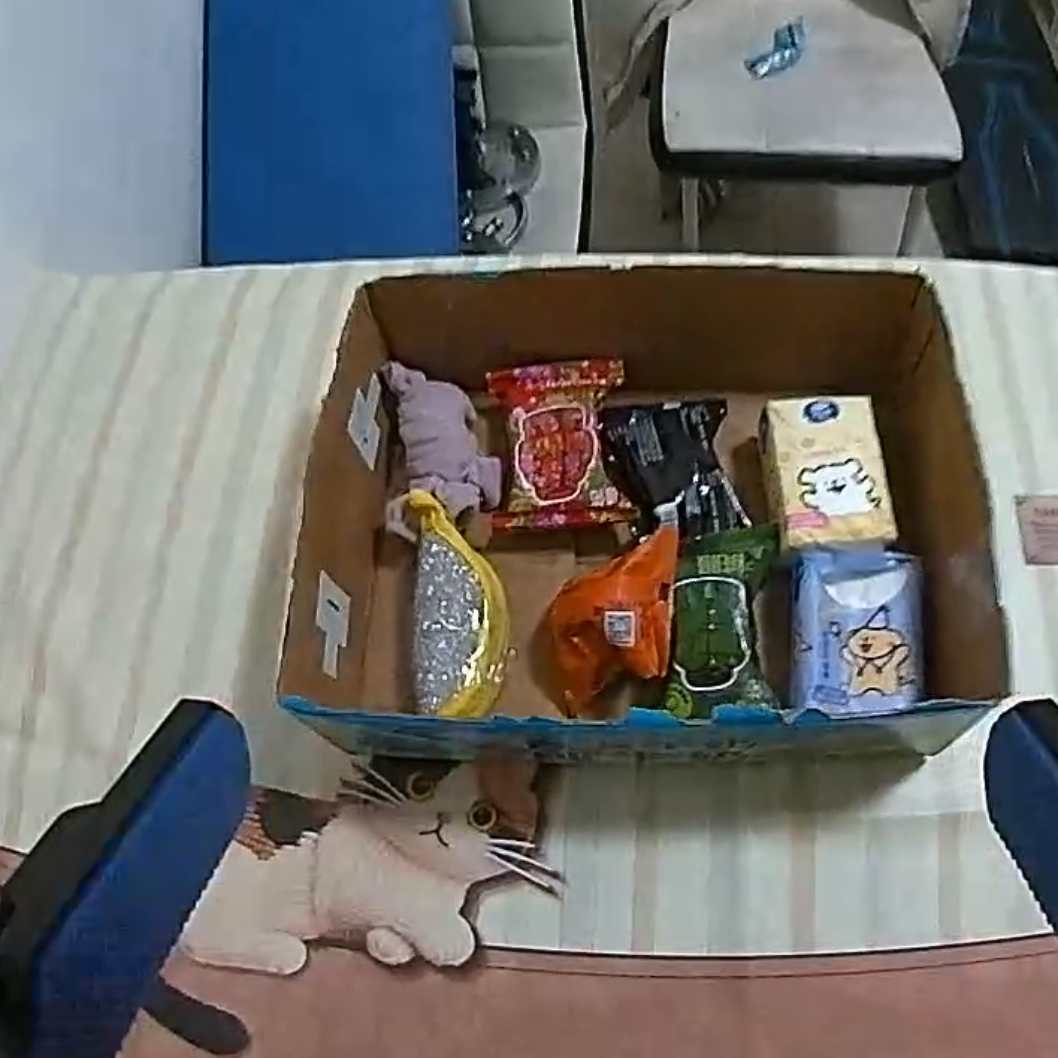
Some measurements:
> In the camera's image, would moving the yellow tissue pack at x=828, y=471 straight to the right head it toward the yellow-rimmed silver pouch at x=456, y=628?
no
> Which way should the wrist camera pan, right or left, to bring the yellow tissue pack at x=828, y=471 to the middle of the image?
right
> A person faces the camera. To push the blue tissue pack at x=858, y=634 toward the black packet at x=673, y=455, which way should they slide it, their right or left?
right
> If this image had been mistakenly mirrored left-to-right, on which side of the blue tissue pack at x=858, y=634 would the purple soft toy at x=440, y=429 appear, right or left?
right
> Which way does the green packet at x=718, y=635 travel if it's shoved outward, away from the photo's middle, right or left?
right
